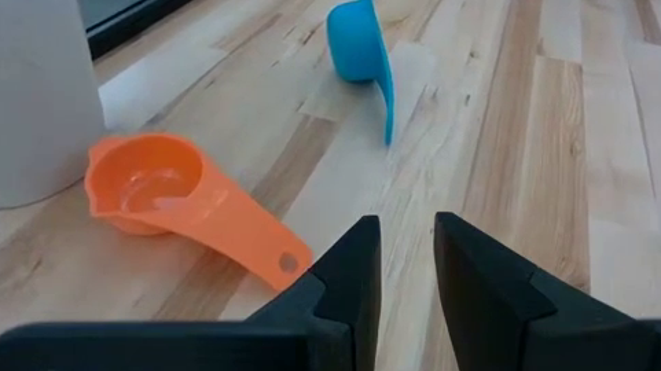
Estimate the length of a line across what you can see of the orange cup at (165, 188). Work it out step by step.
Actual size ≈ 12.4 cm
Edge pixels: (90, 160), (301, 240)
Apparent size = √((301 − 90)² + (240 − 160)²) = 226 px
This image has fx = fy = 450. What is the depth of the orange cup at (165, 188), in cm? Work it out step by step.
Depth = focal length × actual size ÷ apparent size = 450 × 12.4 ÷ 226 = 24.7 cm
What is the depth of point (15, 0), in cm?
20.2
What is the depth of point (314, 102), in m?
0.35
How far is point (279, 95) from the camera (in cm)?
35.7
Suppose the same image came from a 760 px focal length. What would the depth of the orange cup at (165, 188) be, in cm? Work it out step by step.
Depth = focal length × actual size ÷ apparent size = 760 × 12.4 ÷ 226 = 41.7 cm
